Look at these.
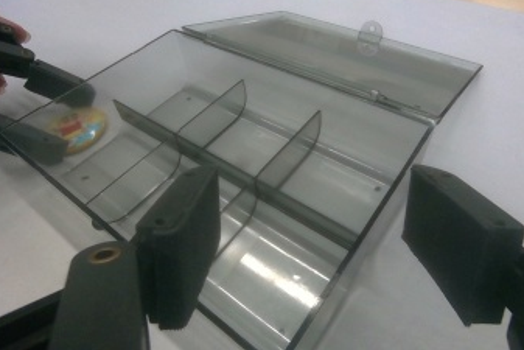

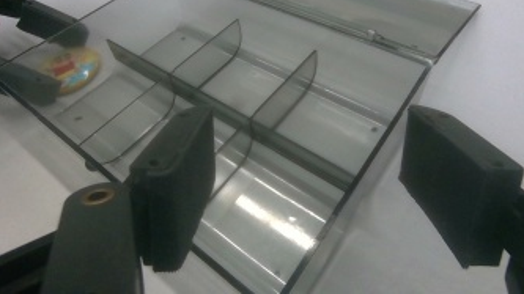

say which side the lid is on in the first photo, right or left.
Right
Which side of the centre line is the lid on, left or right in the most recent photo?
Right
